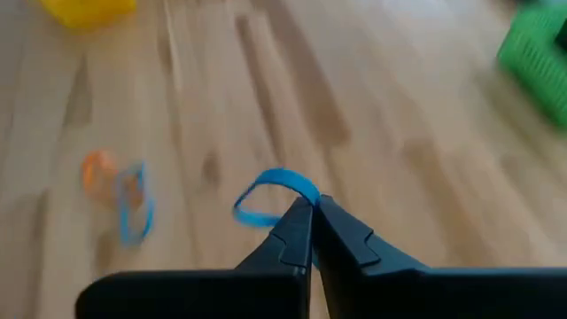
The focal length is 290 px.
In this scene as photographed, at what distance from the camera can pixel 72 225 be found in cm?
26.2

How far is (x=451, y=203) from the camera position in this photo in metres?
0.279

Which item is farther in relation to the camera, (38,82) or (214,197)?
(38,82)

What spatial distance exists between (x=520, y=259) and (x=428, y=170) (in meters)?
0.109

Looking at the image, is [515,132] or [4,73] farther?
[4,73]

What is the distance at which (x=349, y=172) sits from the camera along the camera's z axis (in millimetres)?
292

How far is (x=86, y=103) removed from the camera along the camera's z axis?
1.067 ft

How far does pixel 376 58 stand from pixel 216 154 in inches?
9.16

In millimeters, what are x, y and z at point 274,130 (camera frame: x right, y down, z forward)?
(-16, -32, 313)

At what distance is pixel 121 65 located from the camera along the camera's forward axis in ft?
1.159

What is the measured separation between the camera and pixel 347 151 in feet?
0.995

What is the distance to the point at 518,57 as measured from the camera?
0.333 metres

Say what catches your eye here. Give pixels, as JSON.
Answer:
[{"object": "blue rubber band", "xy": [272, 191]}]

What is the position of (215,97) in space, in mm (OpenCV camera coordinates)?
(-85, -72, 332)

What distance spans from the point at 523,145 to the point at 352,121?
186 mm

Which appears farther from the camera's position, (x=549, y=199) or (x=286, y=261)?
(x=549, y=199)

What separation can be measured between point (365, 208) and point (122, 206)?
0.230 meters

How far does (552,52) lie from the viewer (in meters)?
0.295
